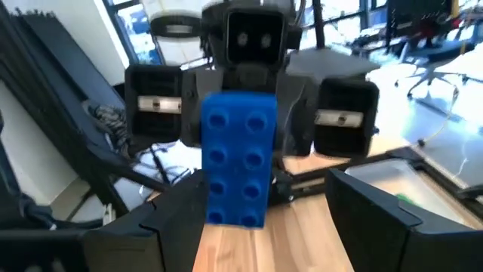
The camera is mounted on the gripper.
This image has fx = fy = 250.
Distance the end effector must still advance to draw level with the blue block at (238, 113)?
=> 7 mm from the fingertips.
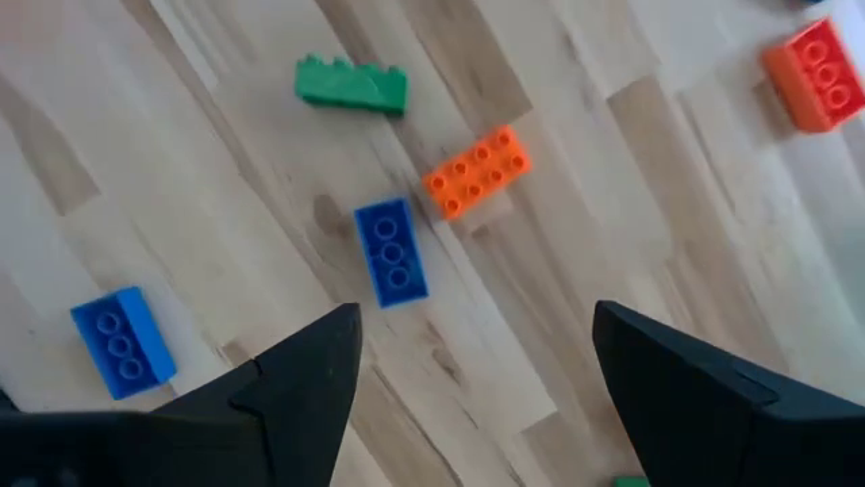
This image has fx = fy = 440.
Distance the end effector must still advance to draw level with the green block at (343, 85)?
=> 180 mm from the fingertips.
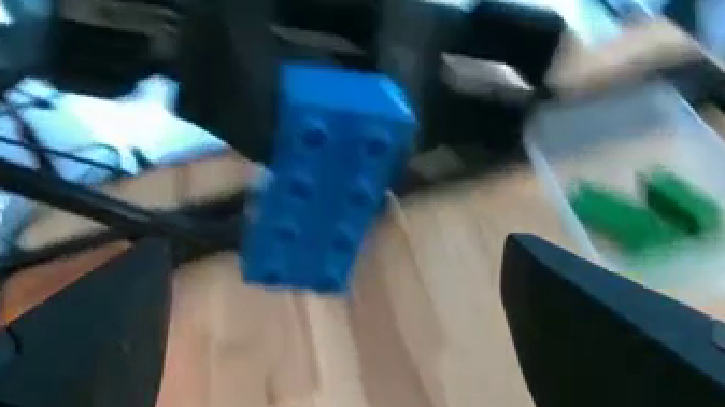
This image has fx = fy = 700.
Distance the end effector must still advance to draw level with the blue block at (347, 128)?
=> 69 mm from the fingertips.
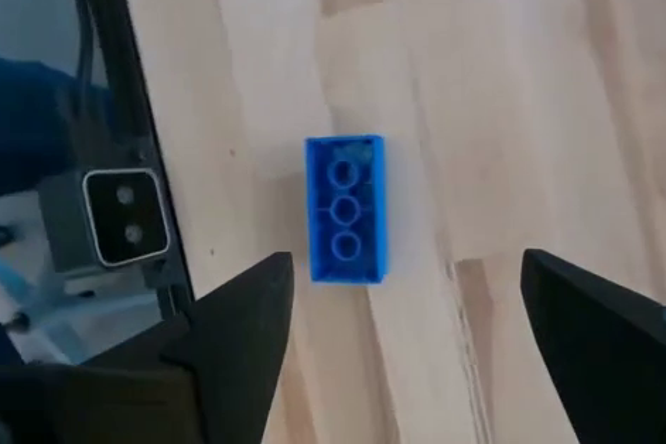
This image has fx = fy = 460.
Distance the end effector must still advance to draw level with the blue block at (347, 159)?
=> 98 mm from the fingertips.
